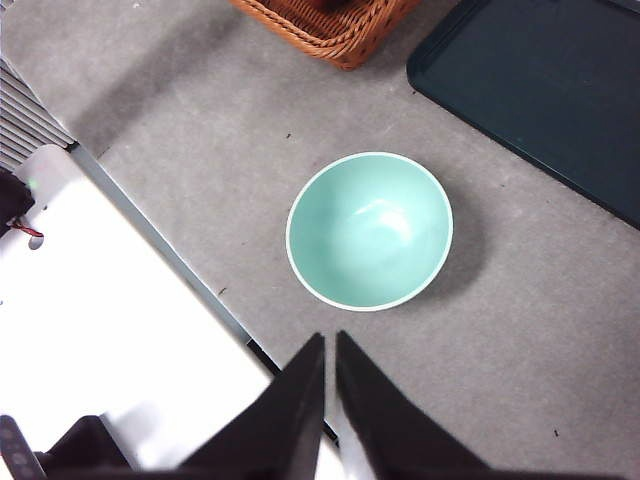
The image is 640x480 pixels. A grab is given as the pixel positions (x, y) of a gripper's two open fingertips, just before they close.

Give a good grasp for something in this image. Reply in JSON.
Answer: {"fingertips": [[371, 221], [376, 147]]}

